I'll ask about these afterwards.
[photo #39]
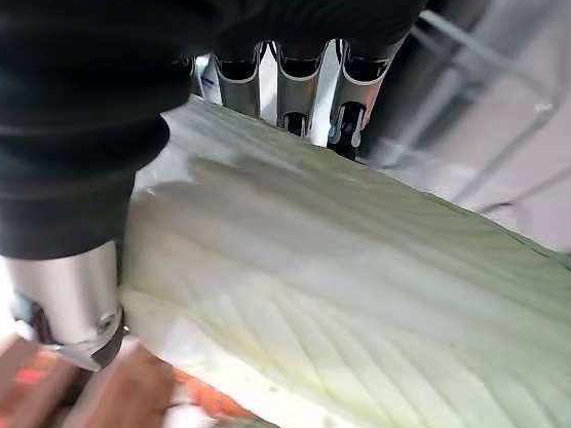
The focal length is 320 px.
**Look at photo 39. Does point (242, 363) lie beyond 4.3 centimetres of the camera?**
Yes.

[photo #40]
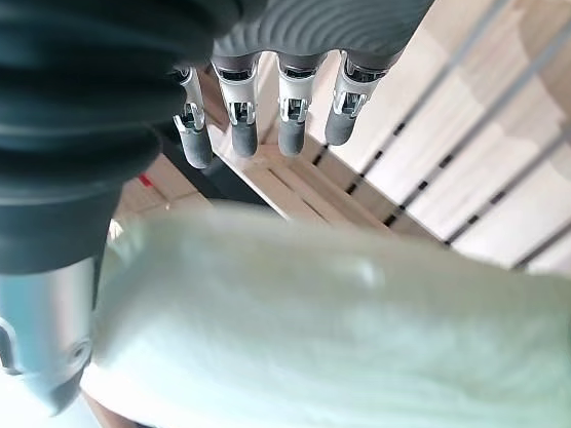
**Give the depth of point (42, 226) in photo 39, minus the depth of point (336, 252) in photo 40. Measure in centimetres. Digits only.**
-5.6

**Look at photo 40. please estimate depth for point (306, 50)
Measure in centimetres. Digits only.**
9.4

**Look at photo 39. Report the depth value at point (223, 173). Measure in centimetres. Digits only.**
10.9

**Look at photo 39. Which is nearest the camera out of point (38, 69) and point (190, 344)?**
point (38, 69)

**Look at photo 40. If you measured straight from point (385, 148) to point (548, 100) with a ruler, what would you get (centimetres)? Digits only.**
19.6

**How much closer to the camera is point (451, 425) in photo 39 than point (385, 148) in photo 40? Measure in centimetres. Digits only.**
44.5

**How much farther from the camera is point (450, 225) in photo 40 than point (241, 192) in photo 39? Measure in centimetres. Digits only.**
39.4

